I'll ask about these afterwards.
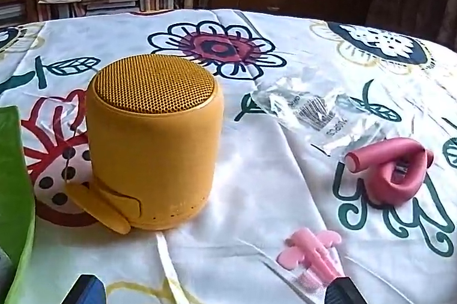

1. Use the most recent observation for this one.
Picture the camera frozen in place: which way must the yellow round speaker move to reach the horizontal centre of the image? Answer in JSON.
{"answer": "right"}
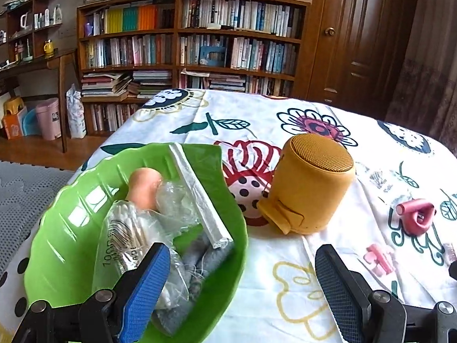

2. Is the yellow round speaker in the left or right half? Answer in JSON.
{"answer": "right"}
